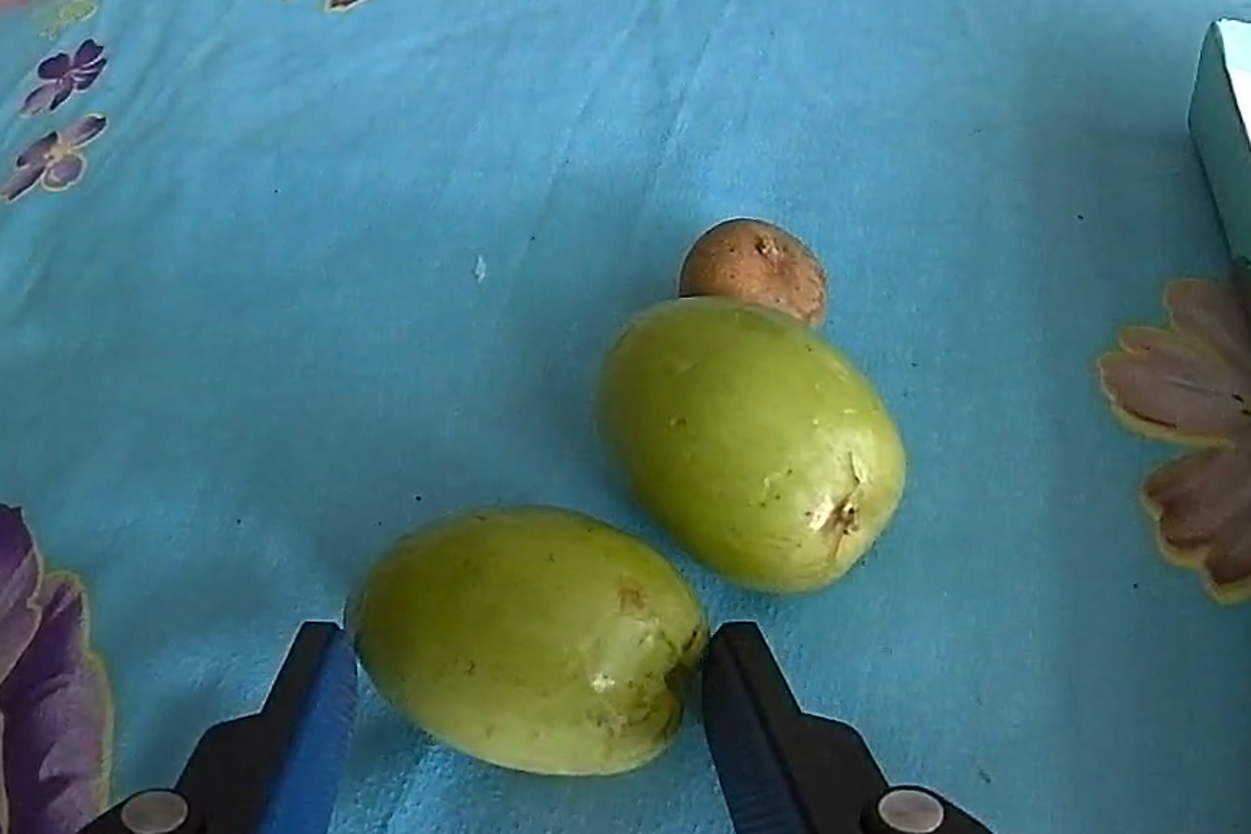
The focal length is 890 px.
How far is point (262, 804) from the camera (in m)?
0.080
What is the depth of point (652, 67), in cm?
21.3
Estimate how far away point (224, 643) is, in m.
0.147
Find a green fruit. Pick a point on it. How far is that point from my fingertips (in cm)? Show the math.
Where the fingertips would meet: pixel (528, 662), depth ≈ 12.9 cm
Green fruit: pixel (537, 639), depth ≈ 10.4 cm
Ahead = object depth - fingertip depth = 10.4 - 12.9 = -2.5 cm
Right of the fingertips ≈ 0.1 cm
Down from the fingertips ≈ -1.0 cm
Straight-line distance = √(ahead² + right² + down²) = √((-2.5)² + 0.1² + (-1.0)²) = 2.7 cm
